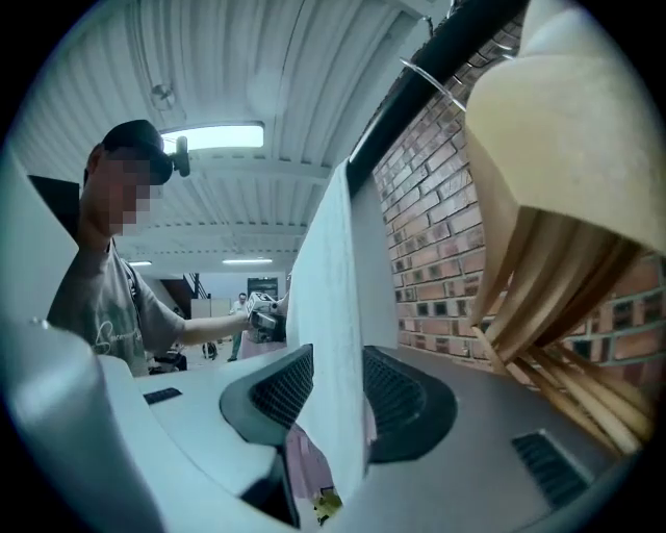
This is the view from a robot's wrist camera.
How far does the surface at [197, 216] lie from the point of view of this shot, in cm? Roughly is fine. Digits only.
205
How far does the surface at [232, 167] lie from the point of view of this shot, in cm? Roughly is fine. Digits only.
127
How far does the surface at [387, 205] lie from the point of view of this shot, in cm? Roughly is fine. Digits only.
70
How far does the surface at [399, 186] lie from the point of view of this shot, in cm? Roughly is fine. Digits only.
62
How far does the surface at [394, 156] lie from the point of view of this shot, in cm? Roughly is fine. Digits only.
62
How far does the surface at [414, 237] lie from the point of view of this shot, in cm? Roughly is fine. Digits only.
56
